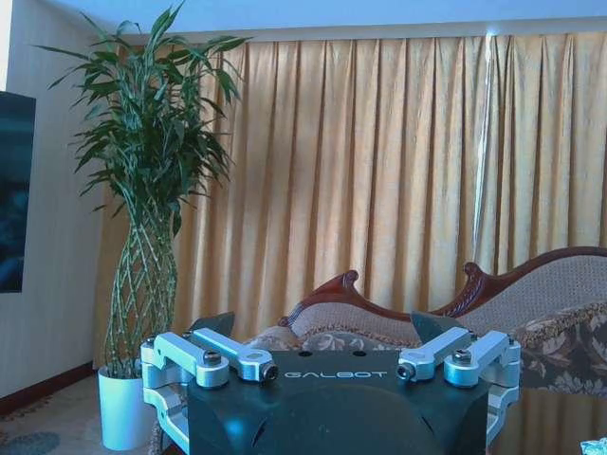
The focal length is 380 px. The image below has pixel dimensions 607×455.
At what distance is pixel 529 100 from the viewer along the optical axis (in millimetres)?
2235

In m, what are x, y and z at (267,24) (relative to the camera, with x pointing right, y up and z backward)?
(-0.222, 1.244, -2.212)

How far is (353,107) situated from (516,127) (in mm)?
995

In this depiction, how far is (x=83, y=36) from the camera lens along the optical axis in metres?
2.39

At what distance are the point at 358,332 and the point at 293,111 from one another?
5.011 feet

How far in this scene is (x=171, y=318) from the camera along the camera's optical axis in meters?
1.91

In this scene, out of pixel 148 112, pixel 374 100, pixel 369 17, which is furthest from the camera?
pixel 374 100

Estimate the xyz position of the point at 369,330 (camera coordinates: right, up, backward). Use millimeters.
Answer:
(284, -433, -1651)

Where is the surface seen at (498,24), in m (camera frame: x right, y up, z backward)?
(1.110, 1.199, -2.126)

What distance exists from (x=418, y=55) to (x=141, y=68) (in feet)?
5.35

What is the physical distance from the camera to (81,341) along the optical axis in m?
2.50

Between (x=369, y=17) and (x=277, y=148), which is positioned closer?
(x=369, y=17)

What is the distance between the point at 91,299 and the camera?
257.2 cm

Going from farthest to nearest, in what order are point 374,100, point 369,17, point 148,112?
point 374,100 → point 369,17 → point 148,112

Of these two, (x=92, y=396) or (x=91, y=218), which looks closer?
(x=92, y=396)

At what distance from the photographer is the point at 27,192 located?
177.6 centimetres

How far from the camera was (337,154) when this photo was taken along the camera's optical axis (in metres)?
2.40

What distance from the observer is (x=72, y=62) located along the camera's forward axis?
7.434 ft

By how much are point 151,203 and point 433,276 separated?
1.65 metres

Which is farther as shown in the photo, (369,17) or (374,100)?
(374,100)

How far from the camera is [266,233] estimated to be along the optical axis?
246.5 centimetres

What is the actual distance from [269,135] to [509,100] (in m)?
1.50

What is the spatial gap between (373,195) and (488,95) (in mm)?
917
